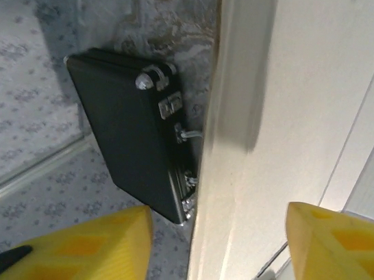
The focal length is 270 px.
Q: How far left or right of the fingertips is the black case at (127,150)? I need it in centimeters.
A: Left by 14.9 centimetres
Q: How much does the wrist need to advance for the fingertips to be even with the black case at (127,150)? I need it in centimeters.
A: ~31.3 centimetres
